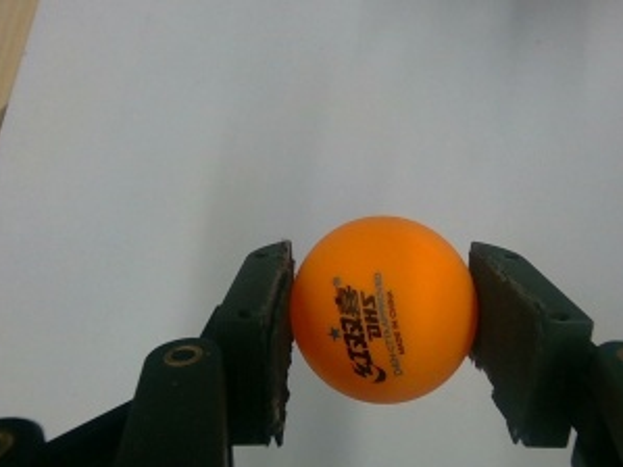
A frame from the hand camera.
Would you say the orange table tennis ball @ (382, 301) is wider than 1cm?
Yes
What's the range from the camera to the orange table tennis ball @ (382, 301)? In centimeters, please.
7.4cm
